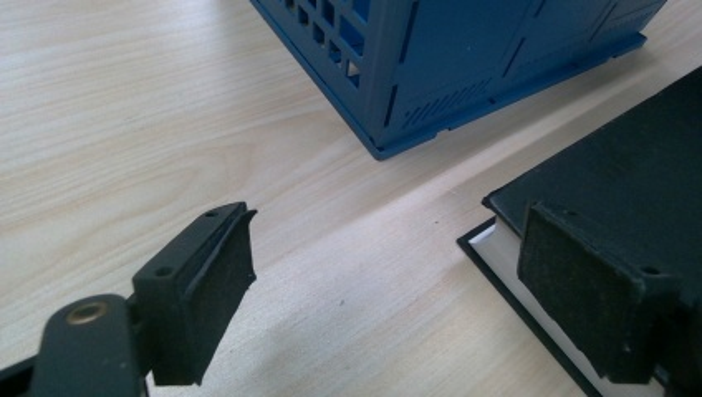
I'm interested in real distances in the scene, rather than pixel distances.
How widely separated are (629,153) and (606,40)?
0.140 meters

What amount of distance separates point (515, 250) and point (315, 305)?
82mm

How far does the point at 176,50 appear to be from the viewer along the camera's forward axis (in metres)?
0.219

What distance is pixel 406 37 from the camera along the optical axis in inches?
5.26

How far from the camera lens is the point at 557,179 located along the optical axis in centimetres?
14.5

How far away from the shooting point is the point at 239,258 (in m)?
0.089

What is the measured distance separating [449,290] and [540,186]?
57 millimetres

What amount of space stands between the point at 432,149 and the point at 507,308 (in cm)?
8.9

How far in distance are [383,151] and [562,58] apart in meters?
0.142

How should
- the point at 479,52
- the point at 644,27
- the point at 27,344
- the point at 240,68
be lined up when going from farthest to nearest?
the point at 644,27 → the point at 240,68 → the point at 479,52 → the point at 27,344

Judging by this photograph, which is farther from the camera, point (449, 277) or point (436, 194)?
point (436, 194)

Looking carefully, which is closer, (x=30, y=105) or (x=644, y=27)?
(x=30, y=105)

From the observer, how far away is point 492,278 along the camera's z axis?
0.514 feet

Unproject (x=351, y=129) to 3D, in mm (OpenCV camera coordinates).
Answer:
(0, -38, 198)

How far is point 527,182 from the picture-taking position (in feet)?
0.468

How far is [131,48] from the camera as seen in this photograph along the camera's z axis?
0.216 m

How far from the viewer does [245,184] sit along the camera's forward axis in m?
0.173

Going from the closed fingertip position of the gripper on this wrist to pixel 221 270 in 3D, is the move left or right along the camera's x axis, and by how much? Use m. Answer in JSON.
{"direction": "left", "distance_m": 0.038}

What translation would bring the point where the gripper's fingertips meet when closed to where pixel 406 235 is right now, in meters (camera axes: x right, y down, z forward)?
(0.016, 0.010, 0.053)

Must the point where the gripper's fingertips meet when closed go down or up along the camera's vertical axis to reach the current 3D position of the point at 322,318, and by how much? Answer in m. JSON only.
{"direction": "down", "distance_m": 0.040}

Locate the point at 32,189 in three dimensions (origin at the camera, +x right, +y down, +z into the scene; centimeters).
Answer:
(-14.3, -0.4, 16.0)

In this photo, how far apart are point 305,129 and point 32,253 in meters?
0.131

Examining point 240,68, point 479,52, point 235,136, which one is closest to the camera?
point 479,52

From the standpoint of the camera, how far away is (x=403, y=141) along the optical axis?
190 millimetres

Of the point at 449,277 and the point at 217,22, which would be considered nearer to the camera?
the point at 449,277

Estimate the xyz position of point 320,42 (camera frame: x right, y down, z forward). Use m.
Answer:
(-0.017, -0.085, 0.195)

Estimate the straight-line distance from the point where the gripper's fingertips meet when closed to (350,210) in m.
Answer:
0.059
